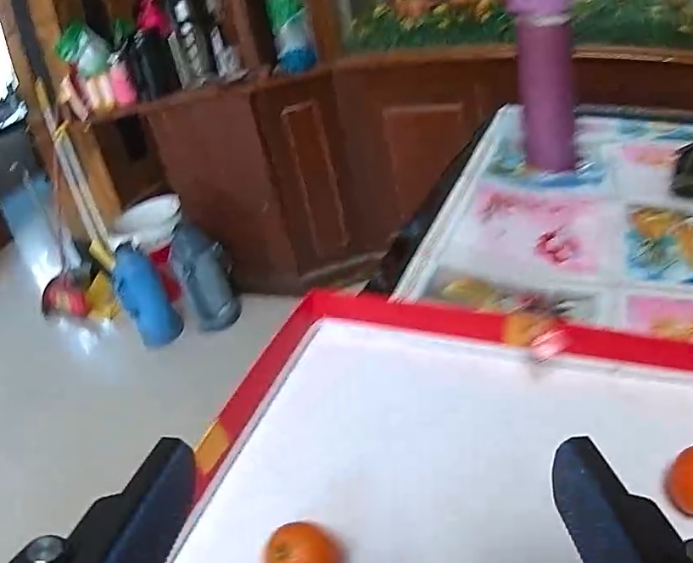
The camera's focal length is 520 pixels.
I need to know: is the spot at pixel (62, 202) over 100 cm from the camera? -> yes
